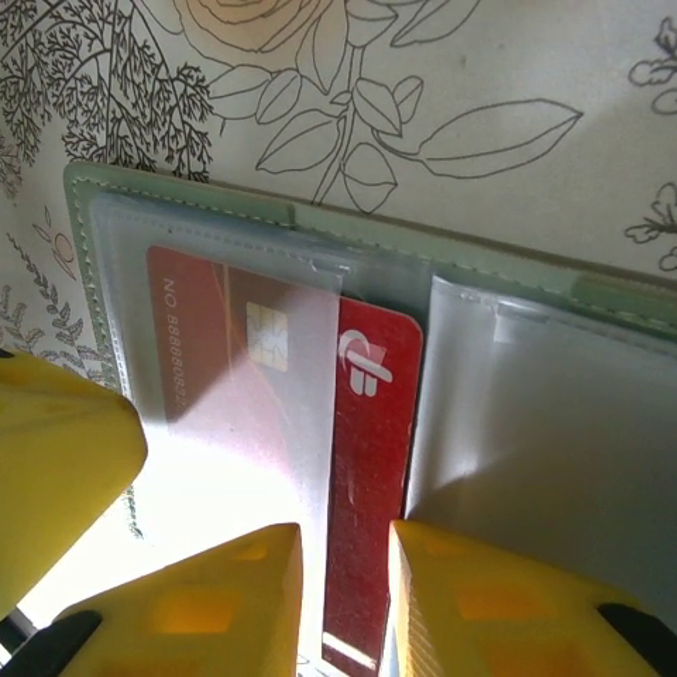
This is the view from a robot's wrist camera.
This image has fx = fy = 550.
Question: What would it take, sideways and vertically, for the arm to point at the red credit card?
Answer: right by 0.004 m, up by 0.013 m

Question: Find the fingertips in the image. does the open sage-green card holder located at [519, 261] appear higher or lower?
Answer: higher

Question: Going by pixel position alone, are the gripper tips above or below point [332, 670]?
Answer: above

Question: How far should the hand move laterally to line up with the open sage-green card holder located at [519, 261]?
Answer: right by 0.022 m

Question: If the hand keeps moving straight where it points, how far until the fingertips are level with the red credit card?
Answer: 0.006 m

